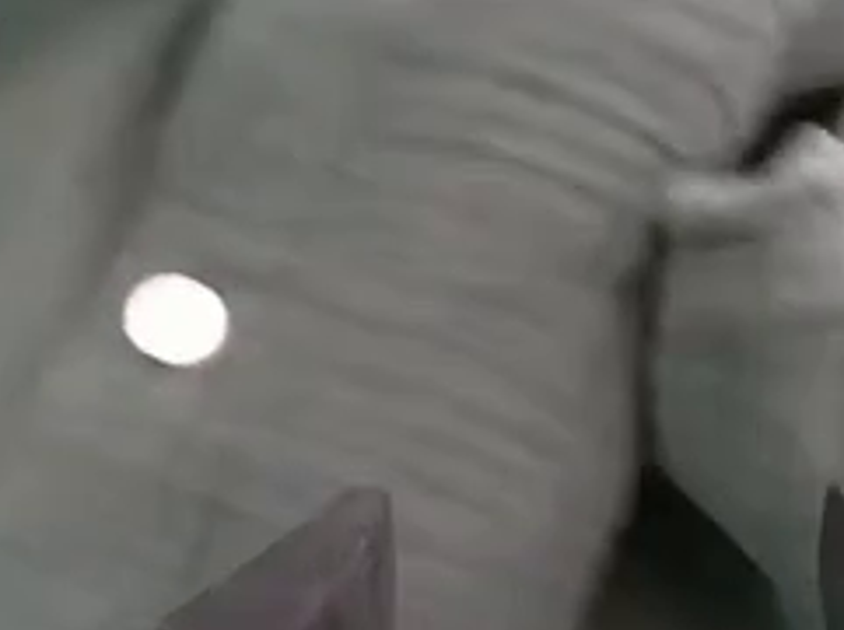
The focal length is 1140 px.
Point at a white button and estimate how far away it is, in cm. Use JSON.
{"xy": [176, 309], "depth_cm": 14.8}
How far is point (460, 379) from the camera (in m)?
0.140
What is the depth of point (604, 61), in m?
0.144
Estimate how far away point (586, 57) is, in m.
0.144
